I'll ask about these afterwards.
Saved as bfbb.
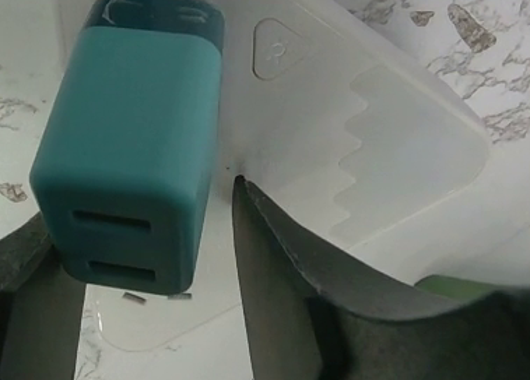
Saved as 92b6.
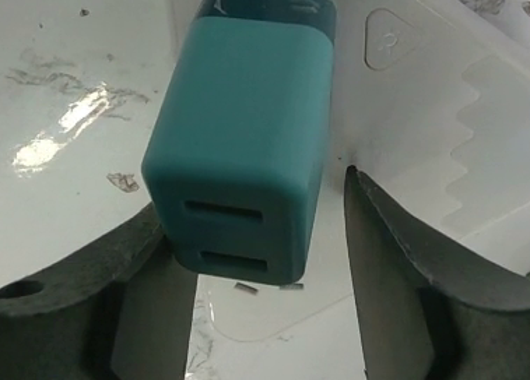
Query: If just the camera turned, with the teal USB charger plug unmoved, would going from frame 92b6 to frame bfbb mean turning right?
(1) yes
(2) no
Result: 1
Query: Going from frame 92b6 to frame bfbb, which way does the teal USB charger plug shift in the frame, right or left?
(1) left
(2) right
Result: 1
